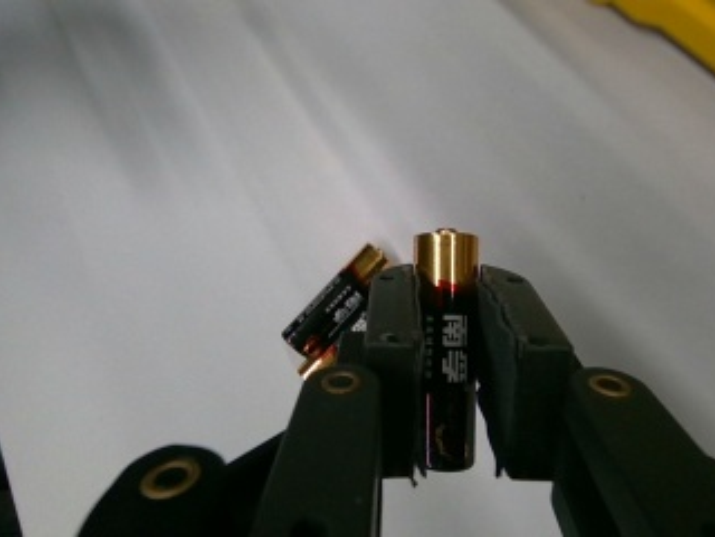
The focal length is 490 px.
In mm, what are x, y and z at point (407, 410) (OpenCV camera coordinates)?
(8, 21, 73)

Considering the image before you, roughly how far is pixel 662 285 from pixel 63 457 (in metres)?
0.248

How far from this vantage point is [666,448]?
0.053m

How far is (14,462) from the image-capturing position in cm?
22.0

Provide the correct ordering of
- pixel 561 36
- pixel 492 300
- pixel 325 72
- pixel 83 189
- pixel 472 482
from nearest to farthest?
pixel 492 300
pixel 472 482
pixel 561 36
pixel 325 72
pixel 83 189

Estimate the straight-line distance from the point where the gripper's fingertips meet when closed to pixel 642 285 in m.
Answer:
0.100

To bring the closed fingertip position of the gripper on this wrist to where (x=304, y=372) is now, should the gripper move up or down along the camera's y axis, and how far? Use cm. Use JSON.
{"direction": "down", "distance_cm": 3.1}

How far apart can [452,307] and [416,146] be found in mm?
131

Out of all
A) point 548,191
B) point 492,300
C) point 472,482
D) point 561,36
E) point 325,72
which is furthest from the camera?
point 325,72

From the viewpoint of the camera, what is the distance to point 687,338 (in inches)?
6.13

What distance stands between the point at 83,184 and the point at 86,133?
33 millimetres

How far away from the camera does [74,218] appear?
25.7 cm

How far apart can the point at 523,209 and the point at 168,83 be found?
202 mm

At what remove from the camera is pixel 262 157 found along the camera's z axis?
23.5 cm

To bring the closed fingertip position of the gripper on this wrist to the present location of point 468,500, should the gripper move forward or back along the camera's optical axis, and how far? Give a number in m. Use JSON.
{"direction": "forward", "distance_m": 0.050}

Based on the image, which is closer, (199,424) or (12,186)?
(199,424)

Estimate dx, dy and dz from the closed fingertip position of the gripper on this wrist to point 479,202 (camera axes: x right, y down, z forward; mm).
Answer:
(32, -33, 83)

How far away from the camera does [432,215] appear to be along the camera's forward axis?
0.199 m

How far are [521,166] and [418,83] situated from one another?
6.5cm

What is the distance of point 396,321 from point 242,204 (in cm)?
16.4

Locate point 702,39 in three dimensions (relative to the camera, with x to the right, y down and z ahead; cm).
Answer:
(13.0, -8.6, 17.1)

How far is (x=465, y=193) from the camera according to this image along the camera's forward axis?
19.7 cm

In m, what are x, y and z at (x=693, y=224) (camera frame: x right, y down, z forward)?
(0.123, -0.016, 0.167)

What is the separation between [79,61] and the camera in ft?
0.974

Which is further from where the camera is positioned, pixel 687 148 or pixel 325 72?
pixel 325 72

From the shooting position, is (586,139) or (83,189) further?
(83,189)

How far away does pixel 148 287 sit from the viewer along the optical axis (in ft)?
0.753
